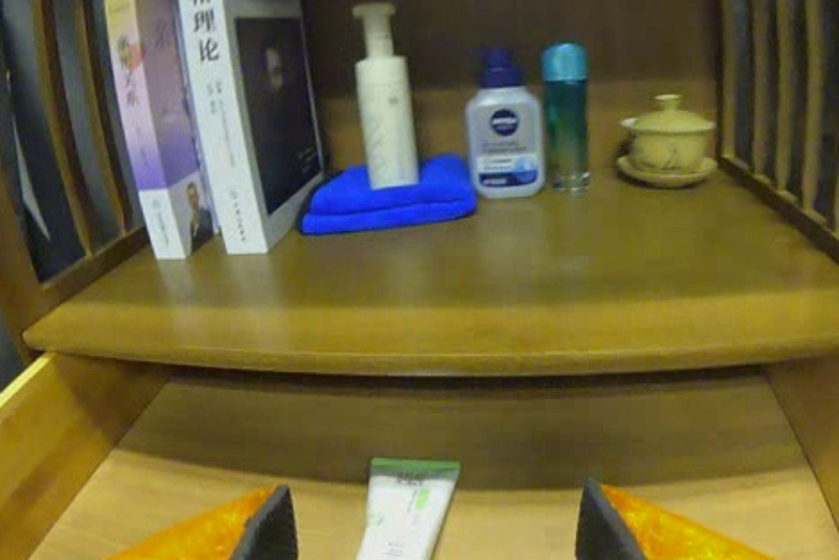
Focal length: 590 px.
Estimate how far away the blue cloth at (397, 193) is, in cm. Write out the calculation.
Real size ≈ 12.4 cm
Opposite edges: (309, 205), (469, 185)
Size in the image = sqrt((469 - 309)^2 + (205 - 185)^2) = 161 px
Depth = focal length * real size / size in the image = 590 * 12.4 / 161 = 45.4 cm
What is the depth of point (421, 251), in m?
0.392
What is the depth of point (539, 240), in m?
0.391
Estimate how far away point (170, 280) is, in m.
0.380
